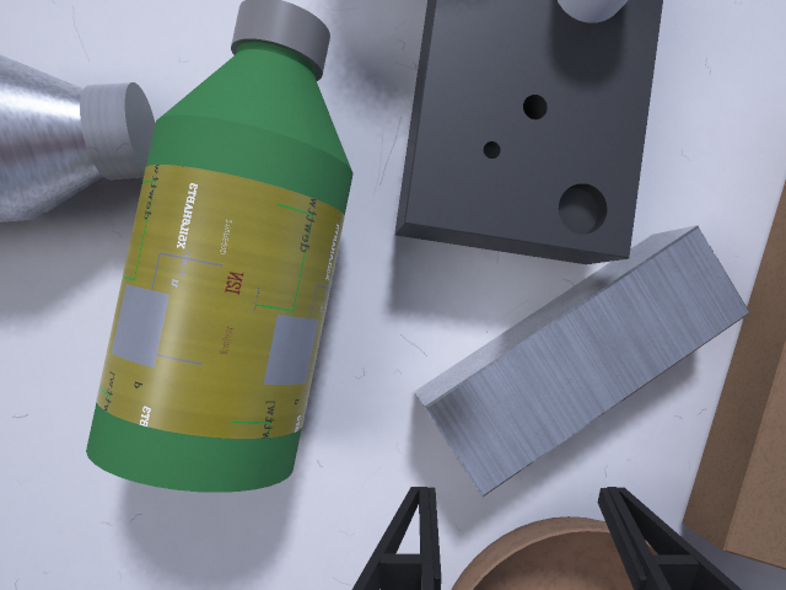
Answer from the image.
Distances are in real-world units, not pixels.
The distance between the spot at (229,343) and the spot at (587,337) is 5 inches.
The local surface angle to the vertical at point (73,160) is 37°.
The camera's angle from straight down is 5°.
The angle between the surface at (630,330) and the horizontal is 0°.
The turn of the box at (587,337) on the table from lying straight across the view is 32°.
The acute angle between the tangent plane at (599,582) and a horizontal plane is 0°.
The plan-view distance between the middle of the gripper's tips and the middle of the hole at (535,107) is 4 inches.
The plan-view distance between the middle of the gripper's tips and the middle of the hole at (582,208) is 3 inches.
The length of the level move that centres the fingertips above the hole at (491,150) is 4 inches.
